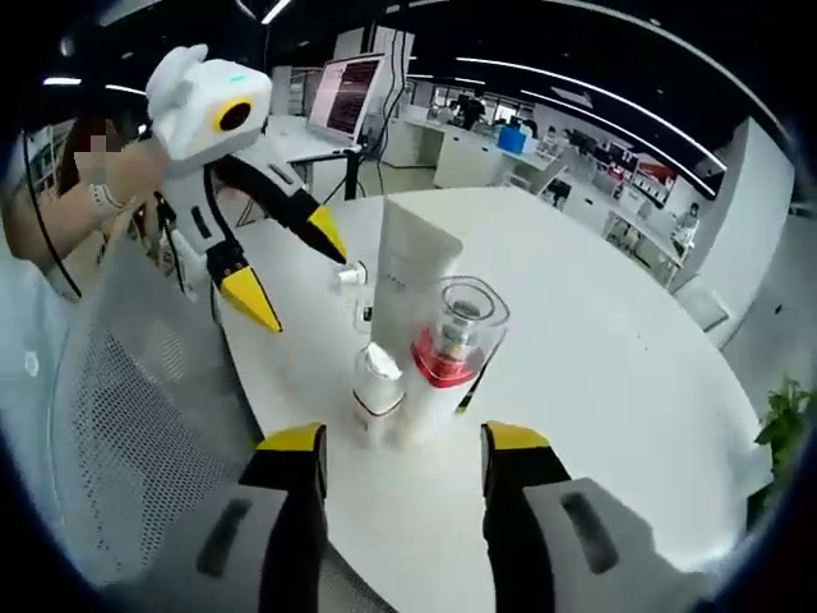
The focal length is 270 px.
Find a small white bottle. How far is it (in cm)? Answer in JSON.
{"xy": [378, 392], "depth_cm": 15.9}
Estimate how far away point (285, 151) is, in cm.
48.1
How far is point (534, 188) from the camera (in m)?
1.867
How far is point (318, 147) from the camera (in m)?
0.503
